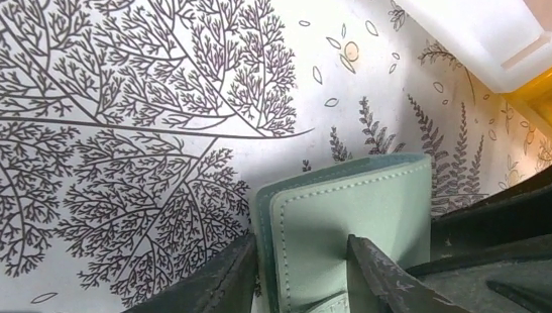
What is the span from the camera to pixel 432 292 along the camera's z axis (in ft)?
0.293

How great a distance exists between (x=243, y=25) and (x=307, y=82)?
0.031m

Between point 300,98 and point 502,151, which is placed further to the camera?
point 502,151

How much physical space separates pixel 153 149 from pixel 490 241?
141 millimetres

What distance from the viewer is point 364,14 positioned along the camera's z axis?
0.171m

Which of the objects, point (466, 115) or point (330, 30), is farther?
point (466, 115)

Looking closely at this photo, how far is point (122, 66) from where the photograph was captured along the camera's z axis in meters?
0.123

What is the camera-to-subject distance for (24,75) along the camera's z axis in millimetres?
110

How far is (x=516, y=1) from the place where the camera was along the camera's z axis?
0.150 metres

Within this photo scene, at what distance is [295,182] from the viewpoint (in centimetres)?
14.9

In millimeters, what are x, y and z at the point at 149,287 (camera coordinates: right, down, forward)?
(-38, 40, 133)

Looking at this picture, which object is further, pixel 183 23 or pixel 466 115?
pixel 466 115

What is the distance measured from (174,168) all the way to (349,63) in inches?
3.13

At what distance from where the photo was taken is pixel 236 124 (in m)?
0.144

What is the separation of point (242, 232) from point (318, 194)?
0.030 metres

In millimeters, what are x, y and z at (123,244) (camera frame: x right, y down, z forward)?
(-44, 26, 127)

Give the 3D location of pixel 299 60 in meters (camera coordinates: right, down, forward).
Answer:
(0.009, -0.033, 0.155)

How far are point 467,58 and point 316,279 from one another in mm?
101

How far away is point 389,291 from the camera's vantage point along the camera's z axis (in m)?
0.089

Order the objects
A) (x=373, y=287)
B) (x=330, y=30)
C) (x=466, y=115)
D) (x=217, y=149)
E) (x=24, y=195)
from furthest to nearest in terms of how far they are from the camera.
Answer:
(x=466, y=115), (x=330, y=30), (x=217, y=149), (x=24, y=195), (x=373, y=287)

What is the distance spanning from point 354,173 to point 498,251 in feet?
0.190

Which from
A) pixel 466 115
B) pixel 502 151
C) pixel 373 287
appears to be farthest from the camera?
pixel 502 151

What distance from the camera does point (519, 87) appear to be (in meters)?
0.178
